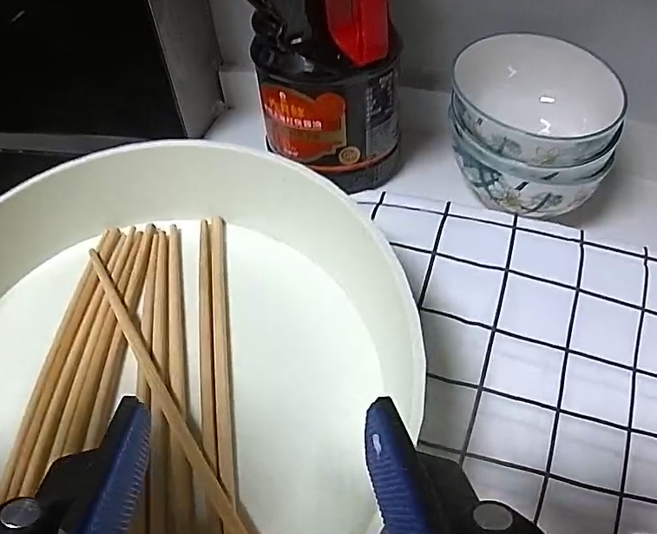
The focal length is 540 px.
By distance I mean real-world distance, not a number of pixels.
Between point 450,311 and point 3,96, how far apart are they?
17.91 inches

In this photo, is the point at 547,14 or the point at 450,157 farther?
the point at 450,157

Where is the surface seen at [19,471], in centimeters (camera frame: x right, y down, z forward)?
(-15.6, 10.6, 22.7)

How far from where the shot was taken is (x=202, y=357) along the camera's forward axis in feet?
0.892

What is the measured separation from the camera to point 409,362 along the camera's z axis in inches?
8.38

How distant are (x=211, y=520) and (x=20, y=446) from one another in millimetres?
114

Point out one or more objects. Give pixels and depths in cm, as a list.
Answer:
- checked cloth (644,392): 27.4 cm
- white round basin (340,236): 27.7 cm
- dark sauce bottle (323,45): 31.1 cm

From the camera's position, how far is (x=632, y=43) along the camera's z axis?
329 mm

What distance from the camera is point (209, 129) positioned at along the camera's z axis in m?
0.457

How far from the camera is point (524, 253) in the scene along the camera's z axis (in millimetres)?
324

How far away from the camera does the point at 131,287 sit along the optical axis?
302mm

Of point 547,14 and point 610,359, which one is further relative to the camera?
point 547,14

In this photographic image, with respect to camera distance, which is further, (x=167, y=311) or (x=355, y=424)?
(x=167, y=311)

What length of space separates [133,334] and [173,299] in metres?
0.032

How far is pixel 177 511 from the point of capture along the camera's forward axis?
21.9 cm

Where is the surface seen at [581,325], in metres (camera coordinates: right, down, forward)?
(0.156, 0.033, 0.300)

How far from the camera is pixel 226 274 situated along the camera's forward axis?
312mm

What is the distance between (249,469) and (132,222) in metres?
0.186
